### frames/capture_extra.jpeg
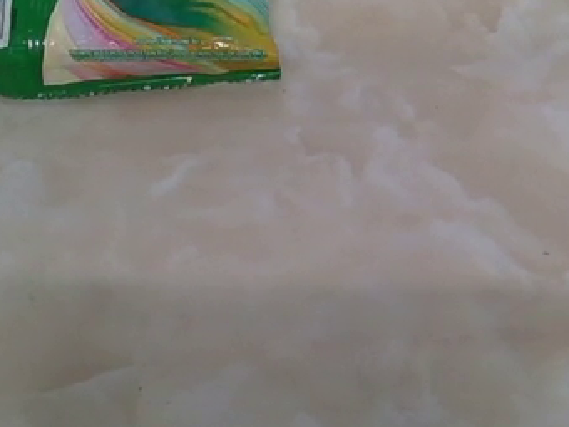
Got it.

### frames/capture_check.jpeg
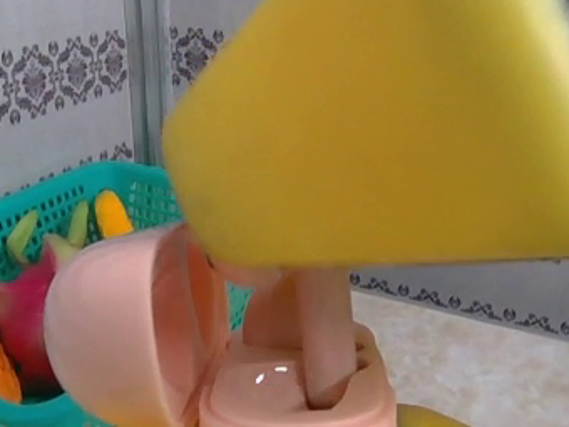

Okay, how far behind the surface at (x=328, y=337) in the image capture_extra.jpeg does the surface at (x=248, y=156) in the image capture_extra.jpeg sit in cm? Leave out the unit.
3.2
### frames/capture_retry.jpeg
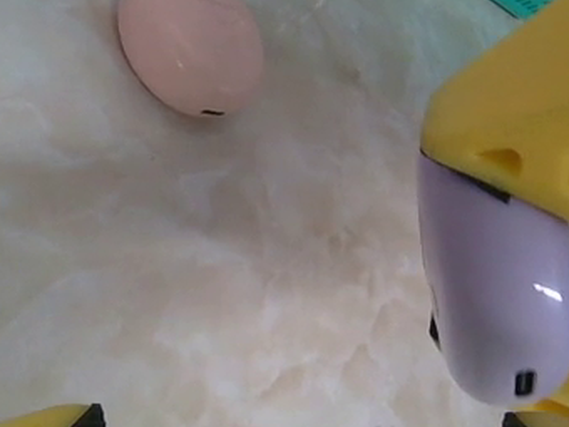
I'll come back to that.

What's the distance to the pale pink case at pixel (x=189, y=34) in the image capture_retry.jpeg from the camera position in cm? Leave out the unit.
18.7
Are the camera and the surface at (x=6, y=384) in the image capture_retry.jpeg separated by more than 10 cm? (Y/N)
Y
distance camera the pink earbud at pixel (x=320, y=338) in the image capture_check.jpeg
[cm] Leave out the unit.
6.8
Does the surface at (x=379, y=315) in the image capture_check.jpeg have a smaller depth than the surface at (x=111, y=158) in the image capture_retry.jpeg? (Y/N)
N
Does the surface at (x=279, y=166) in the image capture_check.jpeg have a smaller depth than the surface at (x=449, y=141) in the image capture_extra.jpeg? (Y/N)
Y
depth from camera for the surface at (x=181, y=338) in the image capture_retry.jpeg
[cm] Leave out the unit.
17.3
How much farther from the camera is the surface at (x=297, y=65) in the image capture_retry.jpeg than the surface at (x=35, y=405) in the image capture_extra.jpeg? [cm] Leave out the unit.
10.0
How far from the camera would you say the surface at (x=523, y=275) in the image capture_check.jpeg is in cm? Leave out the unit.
68.9
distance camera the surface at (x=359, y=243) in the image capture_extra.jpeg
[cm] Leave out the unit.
17.9
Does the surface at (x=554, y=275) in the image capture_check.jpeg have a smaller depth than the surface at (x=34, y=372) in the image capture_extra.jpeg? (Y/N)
N
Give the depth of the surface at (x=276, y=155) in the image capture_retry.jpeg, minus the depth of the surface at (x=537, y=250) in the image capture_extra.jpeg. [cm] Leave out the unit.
5.7
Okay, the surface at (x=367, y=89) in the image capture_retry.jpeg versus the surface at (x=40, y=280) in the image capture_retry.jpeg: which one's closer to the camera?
surface at (x=40, y=280) in the image capture_retry.jpeg
